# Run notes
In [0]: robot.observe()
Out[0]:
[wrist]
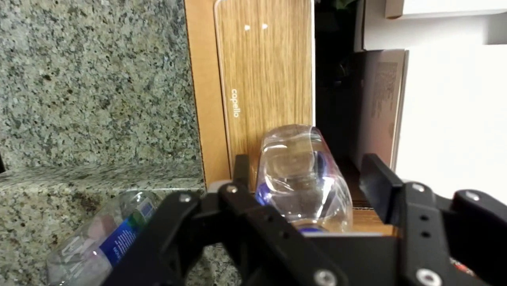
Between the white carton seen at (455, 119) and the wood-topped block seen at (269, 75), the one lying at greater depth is the wood-topped block.
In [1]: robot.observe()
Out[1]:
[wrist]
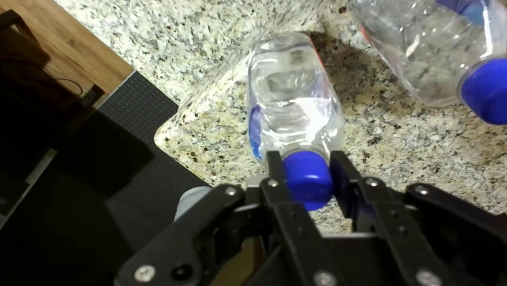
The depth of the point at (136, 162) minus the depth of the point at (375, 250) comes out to 160 cm.
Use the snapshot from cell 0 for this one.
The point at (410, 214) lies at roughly 10 cm from the camera.
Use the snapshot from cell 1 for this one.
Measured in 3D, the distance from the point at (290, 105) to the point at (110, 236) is 235 cm.
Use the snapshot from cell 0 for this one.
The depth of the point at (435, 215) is 10 cm.
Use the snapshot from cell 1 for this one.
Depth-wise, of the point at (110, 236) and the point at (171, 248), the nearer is the point at (171, 248).
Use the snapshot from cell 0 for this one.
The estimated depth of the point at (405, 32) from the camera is 27 cm.
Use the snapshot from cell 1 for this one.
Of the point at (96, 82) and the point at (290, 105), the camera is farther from the point at (96, 82).
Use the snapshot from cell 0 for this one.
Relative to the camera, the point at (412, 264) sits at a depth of 7 cm.
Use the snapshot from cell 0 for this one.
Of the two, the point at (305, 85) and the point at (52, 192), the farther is the point at (52, 192).
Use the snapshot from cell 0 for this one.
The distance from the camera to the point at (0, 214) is 43 cm.
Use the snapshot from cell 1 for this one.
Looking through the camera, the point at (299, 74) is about 20 cm away.
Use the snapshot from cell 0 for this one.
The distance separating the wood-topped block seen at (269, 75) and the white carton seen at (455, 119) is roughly 17 cm.
